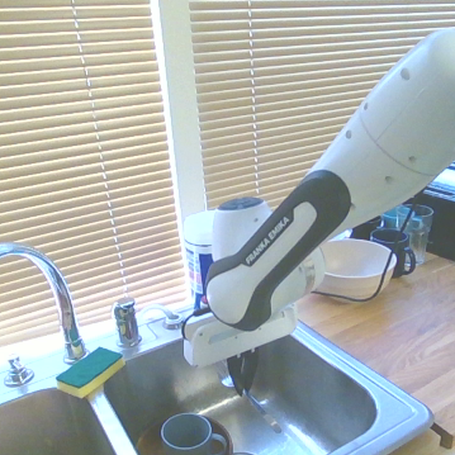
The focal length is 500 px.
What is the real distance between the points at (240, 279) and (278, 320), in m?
0.256
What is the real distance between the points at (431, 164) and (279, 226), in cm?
16.8
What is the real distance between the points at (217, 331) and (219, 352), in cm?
4.2
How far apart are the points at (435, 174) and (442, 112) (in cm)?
7.4
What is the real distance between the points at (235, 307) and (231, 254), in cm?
12.6
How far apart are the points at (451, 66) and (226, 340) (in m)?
0.514
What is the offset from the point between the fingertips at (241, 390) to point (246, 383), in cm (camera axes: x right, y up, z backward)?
0.9, 1.8, 1.6
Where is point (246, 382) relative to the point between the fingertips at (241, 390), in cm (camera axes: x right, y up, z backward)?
0.9, 2.0, 1.8
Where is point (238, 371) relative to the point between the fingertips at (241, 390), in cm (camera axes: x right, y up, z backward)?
-0.4, 4.2, 3.6
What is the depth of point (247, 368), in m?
0.848
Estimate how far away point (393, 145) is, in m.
0.477
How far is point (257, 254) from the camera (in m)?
0.576
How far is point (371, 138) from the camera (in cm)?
49.7
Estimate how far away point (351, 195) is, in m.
0.511
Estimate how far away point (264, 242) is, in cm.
56.8
